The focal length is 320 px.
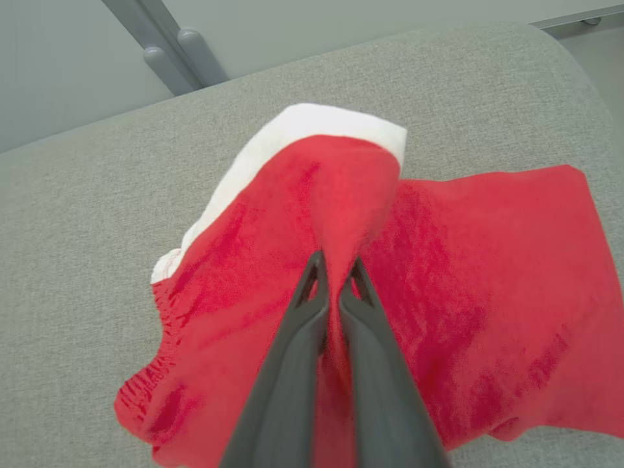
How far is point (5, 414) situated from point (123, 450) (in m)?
0.102

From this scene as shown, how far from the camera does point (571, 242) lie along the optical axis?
0.164 meters

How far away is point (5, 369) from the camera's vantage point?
8.96 inches

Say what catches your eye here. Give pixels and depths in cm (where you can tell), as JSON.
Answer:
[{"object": "cushion", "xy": [36, 259], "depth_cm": 25.0}, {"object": "garment", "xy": [270, 273]}, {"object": "flatter red cloth", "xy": [504, 292], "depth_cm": 15.7}]

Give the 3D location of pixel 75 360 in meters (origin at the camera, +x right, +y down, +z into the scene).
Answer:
(-0.159, 0.085, 0.216)

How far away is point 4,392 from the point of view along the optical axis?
0.731 ft

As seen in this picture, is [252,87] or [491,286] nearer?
[491,286]

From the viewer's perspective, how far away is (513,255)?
0.163m

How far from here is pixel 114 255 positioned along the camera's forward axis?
235 millimetres

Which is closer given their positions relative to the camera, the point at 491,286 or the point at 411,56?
the point at 491,286

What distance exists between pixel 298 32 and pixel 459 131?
0.384 m

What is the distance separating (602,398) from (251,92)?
11.67 inches

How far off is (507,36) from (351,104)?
13.8 cm

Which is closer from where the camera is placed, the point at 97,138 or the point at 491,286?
the point at 491,286

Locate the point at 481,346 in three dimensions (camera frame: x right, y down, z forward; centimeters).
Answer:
(8.1, 5.4, 14.9)

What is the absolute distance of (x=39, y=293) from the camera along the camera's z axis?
0.785 ft

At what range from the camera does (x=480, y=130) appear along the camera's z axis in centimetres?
21.9

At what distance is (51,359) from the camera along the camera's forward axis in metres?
0.221
